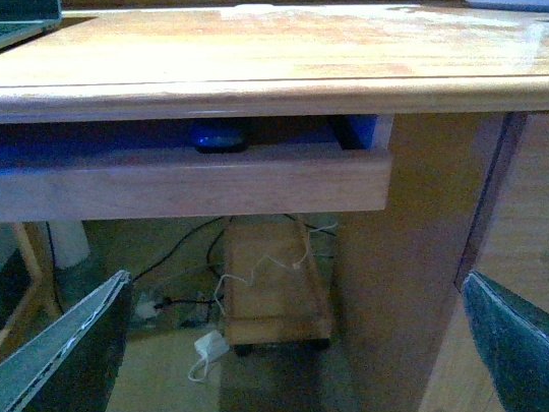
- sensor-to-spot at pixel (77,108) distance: 28 cm.
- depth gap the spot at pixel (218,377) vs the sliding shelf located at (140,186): 81 cm.
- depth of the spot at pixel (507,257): 40 cm.
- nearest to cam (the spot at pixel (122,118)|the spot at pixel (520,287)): The spot at pixel (122,118).
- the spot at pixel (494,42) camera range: 41 cm.
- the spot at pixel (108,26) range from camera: 52 cm.
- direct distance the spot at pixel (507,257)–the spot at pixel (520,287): 5 cm.
